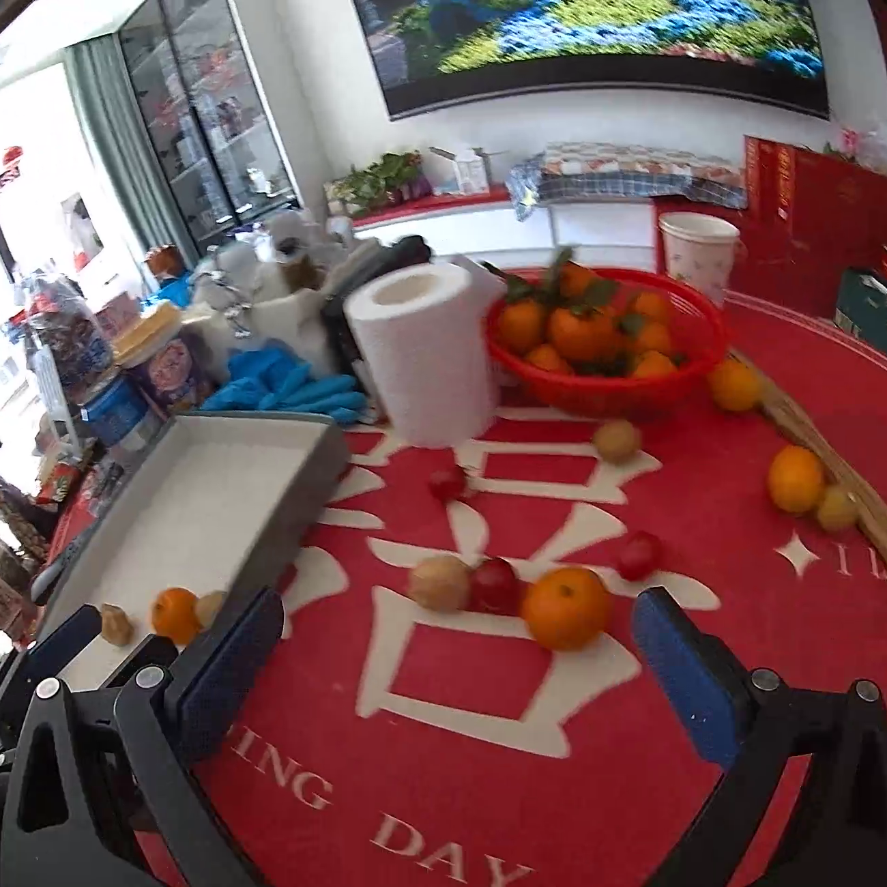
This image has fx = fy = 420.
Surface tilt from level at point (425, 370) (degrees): 90
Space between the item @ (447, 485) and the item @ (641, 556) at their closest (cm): 9.2
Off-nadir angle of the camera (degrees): 49
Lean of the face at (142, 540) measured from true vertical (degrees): 89
